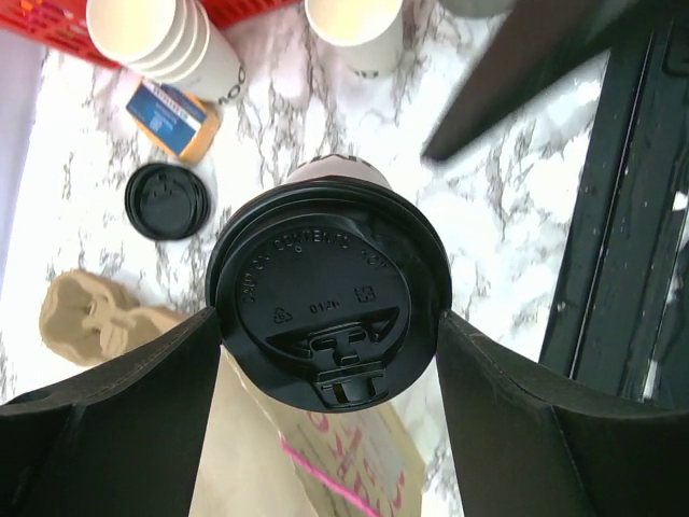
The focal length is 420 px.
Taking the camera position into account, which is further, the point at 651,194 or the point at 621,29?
the point at 651,194

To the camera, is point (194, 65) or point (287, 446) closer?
point (287, 446)

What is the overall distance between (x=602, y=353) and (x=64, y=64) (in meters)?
0.758

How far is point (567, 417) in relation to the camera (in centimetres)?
5.9

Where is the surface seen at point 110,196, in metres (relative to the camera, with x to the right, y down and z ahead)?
(-0.315, -0.089, 0.555)

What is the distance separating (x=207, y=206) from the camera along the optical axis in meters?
0.501

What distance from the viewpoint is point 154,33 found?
0.357m

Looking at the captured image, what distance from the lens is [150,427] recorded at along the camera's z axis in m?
0.091

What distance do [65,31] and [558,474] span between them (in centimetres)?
57.8

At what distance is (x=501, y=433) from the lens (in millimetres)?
84

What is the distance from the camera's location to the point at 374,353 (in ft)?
0.486

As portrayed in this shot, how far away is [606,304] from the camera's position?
1.374ft

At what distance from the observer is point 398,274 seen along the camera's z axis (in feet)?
0.444

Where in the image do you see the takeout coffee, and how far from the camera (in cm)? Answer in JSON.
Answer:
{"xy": [328, 307], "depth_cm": 14.2}

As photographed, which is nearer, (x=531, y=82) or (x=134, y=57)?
(x=531, y=82)

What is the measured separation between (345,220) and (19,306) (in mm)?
661

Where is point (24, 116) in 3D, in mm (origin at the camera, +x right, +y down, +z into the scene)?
(-452, -205, 583)

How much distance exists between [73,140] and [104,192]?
0.293 feet
